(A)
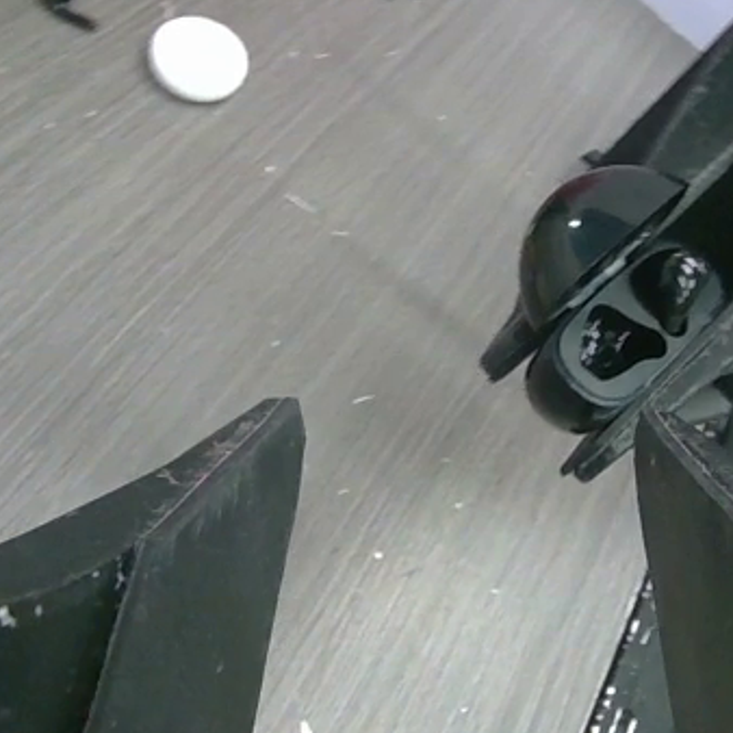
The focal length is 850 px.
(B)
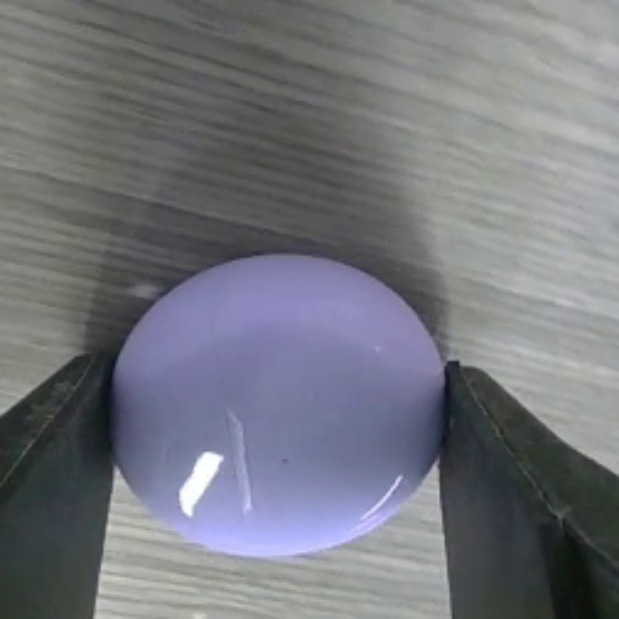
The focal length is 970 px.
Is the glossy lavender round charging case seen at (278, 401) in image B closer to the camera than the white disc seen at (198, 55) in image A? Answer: yes
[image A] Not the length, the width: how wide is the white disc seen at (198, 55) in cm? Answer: roughly 5.2 centimeters
